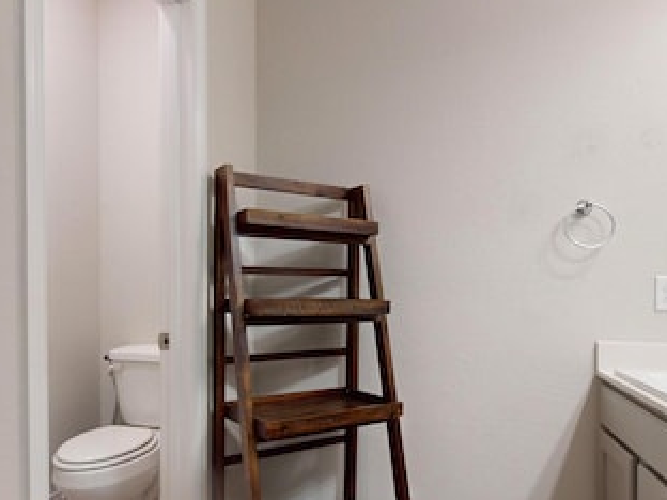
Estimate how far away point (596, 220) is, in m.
1.72
